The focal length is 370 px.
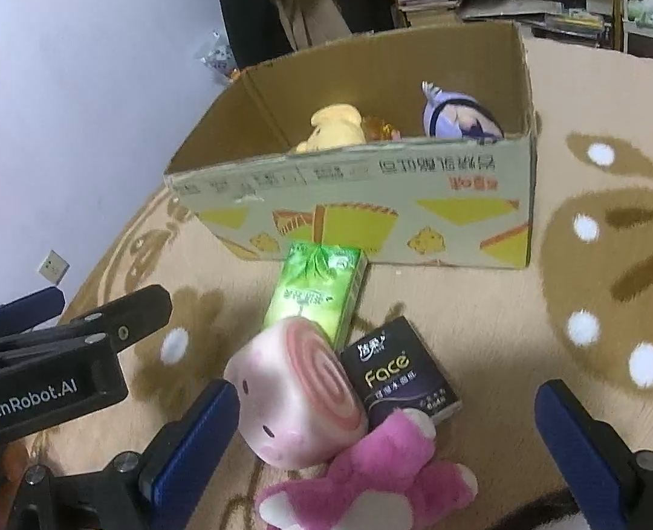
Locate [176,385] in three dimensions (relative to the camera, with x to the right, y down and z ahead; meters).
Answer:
(-0.127, 0.097, 0.281)

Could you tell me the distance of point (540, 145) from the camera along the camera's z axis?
27.0 centimetres

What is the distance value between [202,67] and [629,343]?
140.5 centimetres

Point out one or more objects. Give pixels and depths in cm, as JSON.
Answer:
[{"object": "carpet", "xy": [508, 335], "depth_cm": 20.3}]

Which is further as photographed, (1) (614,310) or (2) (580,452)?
(1) (614,310)

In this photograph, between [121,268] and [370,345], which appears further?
[121,268]

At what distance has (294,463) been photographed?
0.593 ft

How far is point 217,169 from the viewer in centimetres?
21.9

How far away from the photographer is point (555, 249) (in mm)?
217

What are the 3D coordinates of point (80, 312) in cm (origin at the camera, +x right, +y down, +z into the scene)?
(-34.8, 6.0, 43.7)

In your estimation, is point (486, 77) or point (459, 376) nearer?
point (459, 376)

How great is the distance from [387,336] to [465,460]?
85 millimetres

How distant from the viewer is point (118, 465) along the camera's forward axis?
0.225 feet

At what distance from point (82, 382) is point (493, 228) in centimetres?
20.6

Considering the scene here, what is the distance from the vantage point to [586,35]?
73.5cm

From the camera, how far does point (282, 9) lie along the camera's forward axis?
988mm

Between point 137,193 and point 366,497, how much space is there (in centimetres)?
128.8

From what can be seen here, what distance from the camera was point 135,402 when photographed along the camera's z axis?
0.947 feet
